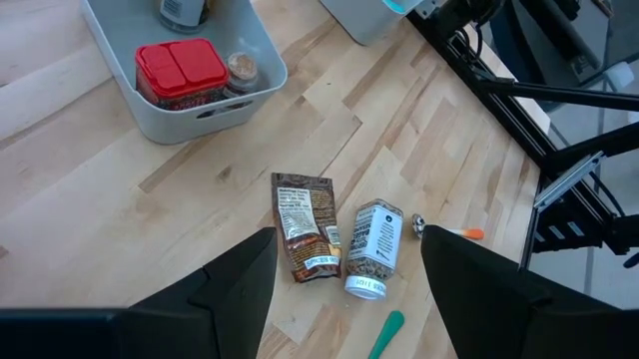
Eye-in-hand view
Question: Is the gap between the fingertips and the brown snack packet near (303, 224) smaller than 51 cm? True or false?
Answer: True

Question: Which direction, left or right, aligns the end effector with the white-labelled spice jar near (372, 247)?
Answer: Right

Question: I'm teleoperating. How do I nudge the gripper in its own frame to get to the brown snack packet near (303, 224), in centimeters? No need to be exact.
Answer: 3 cm left; 11 cm down; 22 cm forward

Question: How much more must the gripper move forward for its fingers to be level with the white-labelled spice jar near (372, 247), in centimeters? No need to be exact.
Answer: 21 cm

